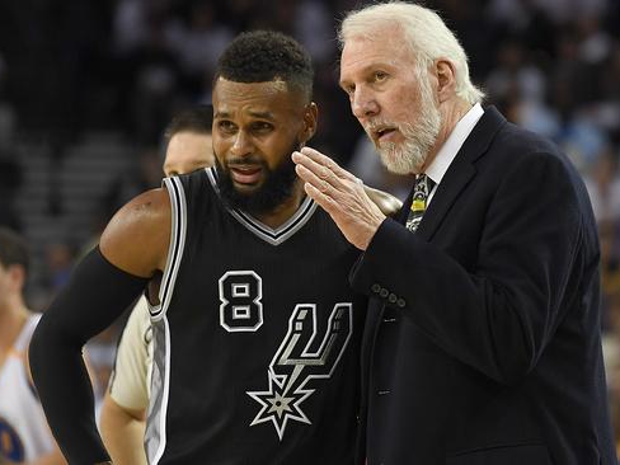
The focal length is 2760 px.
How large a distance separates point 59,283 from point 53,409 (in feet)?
56.3

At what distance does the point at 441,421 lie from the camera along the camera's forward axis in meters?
6.95

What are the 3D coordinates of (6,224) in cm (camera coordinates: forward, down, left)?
(2746, -8, 302)

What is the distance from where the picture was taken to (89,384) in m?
8.05

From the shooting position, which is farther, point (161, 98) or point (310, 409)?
point (161, 98)

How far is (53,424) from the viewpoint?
7.97 m

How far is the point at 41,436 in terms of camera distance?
11.9 meters

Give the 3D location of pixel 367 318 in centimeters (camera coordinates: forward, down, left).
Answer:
(766, 24, -16)

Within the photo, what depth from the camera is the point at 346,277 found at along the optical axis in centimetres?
795

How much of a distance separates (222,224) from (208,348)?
1.22ft

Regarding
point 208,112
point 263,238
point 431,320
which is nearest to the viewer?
point 431,320

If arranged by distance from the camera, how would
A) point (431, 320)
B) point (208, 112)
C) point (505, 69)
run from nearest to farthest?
point (431, 320), point (208, 112), point (505, 69)

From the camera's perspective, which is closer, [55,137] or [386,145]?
[386,145]

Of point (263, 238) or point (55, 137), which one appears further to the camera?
point (55, 137)

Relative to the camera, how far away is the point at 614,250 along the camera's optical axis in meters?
23.0

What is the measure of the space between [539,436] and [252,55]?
157cm

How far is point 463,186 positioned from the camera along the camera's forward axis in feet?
23.6

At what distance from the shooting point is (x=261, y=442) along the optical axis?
7718 millimetres

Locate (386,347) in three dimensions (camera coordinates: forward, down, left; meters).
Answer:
(7.38, 0.31, -0.21)

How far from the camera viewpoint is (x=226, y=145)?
7.80 metres

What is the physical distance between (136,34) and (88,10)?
889mm

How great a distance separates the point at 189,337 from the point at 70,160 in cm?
2381

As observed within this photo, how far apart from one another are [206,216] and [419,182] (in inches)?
25.4
